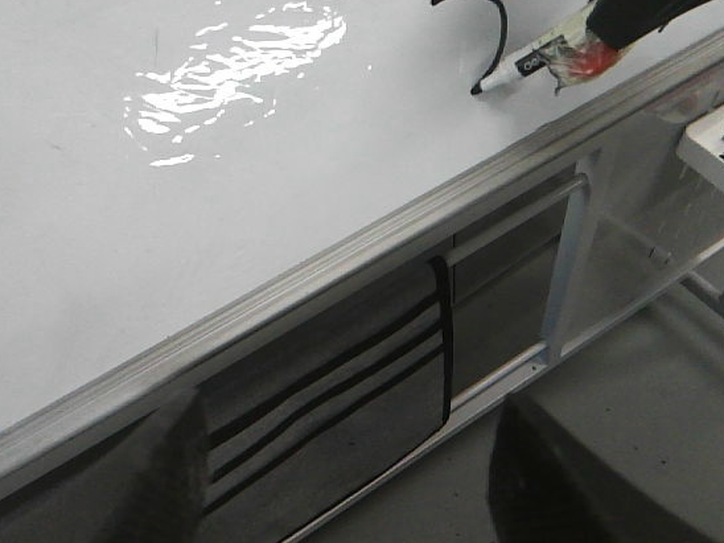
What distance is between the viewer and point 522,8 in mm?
356

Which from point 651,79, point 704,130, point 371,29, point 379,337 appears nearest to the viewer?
point 371,29

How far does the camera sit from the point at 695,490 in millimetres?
1063

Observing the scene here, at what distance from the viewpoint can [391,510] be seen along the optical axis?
1076 millimetres

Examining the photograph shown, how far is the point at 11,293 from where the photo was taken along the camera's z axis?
287 millimetres

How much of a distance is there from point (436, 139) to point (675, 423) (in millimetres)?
979

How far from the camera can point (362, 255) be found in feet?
1.137

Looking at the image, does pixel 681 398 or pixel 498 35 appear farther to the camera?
pixel 681 398

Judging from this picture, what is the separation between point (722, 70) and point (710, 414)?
34.42 inches

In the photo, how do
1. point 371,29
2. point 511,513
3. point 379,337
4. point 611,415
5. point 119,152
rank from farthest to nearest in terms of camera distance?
point 611,415
point 379,337
point 371,29
point 119,152
point 511,513

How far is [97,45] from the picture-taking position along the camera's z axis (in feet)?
0.919

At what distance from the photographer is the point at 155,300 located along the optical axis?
312 millimetres

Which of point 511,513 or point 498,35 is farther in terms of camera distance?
point 498,35

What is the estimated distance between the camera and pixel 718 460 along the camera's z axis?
1.088 metres

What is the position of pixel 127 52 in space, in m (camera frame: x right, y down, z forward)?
(-0.104, -0.097, 0.286)

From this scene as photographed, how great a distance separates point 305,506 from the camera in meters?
0.615

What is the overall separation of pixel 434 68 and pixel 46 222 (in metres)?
0.205

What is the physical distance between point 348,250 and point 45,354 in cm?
15.3

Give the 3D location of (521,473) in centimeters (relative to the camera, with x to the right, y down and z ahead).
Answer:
(2.4, 3.0, 9.9)

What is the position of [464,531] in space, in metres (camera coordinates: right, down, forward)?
(0.161, 0.408, 1.047)

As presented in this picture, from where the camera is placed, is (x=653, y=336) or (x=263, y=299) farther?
(x=653, y=336)

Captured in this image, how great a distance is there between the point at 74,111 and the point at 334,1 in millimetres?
133

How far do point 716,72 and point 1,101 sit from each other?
0.416m
